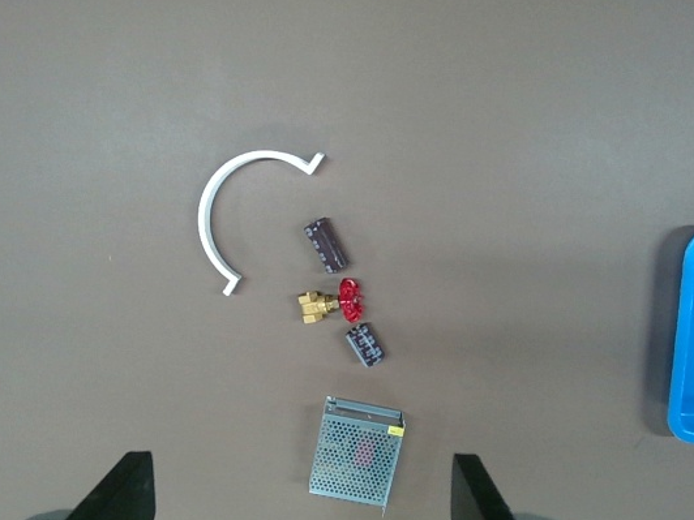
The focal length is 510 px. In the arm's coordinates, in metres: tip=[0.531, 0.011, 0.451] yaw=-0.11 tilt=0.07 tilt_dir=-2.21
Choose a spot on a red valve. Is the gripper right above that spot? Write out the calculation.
Red valve: pixel (348, 288)
Going straight down, the gripper lands at: (338, 290)
Error right in the image ≈ 0.013 m
Error up in the image ≈ 0.001 m
Image right, in the arm's axes = (cos(yaw), sin(yaw)) = (cos(-0.11), sin(-0.11)) = (0.994, -0.110)
Image up, in the arm's axes = (-sin(yaw), cos(yaw)) = (0.110, 0.994)
Move = error right × image right + error up × image up = 0.013 × (0.994, -0.110) + 0.001 × (0.110, 0.994) = (0.013, 0.000) m
New position = tip + move = (0.531, 0.011) + (0.013, 0.000) = (0.544, 0.011) m
Distance to move = √(0.013² + 0.000²) = 0.013 m
Lined up (within 0.02 m)? 0.013 < 0.02, so yes
